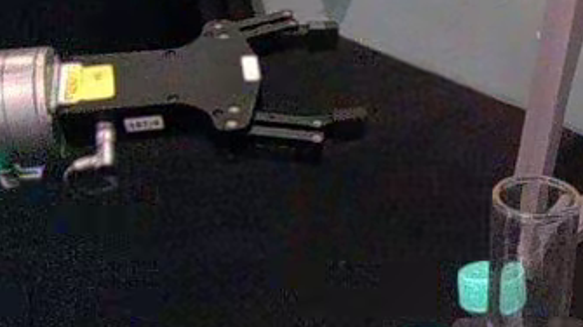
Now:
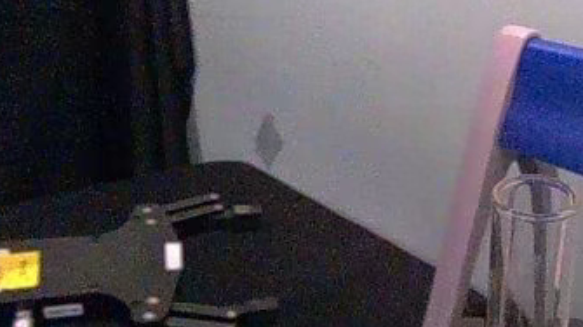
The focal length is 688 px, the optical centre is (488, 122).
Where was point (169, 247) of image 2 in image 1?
[246, 60]
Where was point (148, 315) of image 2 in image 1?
[231, 124]
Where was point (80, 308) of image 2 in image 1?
[161, 121]
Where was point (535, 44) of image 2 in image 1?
out of view
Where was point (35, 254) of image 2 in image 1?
[109, 67]
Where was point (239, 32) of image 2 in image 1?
out of view
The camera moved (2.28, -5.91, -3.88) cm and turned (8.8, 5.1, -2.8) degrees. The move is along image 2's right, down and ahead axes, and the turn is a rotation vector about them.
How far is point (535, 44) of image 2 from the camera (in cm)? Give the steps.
In image 1: out of view, so can't triangulate
Depth ≈ 41.2 cm
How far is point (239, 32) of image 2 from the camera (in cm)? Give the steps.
In image 1: out of view, so can't triangulate
Depth ≈ 86.9 cm
